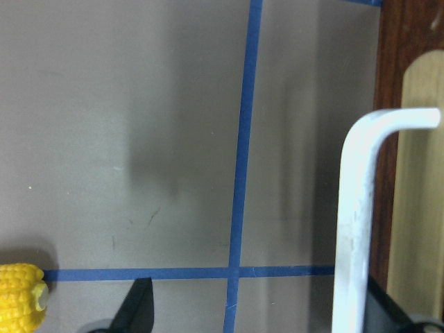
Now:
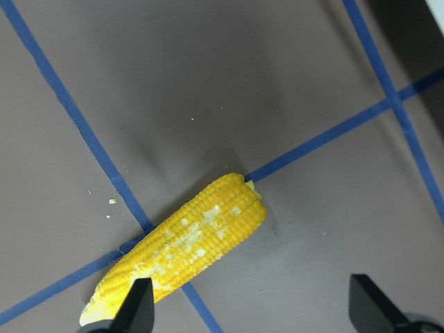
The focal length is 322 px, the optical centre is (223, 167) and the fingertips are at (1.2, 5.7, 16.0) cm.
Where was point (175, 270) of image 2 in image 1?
out of view
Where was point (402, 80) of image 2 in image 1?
[251, 260]
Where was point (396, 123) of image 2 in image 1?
[225, 293]
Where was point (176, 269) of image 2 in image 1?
out of view
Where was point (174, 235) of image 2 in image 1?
out of view
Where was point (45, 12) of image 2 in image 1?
out of view
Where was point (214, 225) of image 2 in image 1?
out of view
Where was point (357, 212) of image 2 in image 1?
out of view
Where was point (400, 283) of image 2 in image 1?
out of view
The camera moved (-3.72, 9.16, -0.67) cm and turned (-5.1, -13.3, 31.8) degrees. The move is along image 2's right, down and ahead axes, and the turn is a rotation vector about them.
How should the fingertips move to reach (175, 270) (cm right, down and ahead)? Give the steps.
Match in image 1: out of view, so can't triangulate
Depth by eye ≈ 24.2 cm
Right of the camera = (x − centre x) × depth ÷ focal length = (175 − 223) × 24.2 ÷ 322 = -3.6 cm
Down from the camera = (y − centre y) × depth ÷ focal length = (270 − 167) × 24.2 ÷ 322 = 7.7 cm
Offset = (right, down, depth) − fingertips = (-3.6, 7.7, 24.2) − (1.2, 5.7, 16.0) = (-4.8, 2.0, 8.2) cm
Between the fingers? no
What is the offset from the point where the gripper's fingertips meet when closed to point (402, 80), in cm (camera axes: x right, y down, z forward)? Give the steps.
Match in image 1: (251, 260)
Lens distortion: small
With the camera's turn undone = (251, 260) rotated by (5.1, 13.3, -31.8) degrees = (364, 185)
Parallax in y = 185 − 80 = 105 px
Pixels from centre = 185 − 167 = 18 px
Depth = (focal length × move down − pixels from centre × move ahead) ÷ parallax = (322 × 9.16 − 18 × (-0.67)) ÷ 105 = (2949.52 − (-12.06)) ÷ 105 = 2961.58 ÷ 105 = 28.2 cm
Right of the camera = (x − centre x) × depth ÷ focal length = (402 − 223) × 28.2 ÷ 322 = 15.7 cm
Down from the camera = (y − centre y) × depth ÷ focal length = (80 − 167) × 28.2 ÷ 322 = -7.6 cm
Offset = (right, down, depth) − fingertips = (15.7, -7.6, 28.2) − (1.2, 5.7, 16.0) = (14.5, -13.3, 12.2) cm
Between the fingers? no
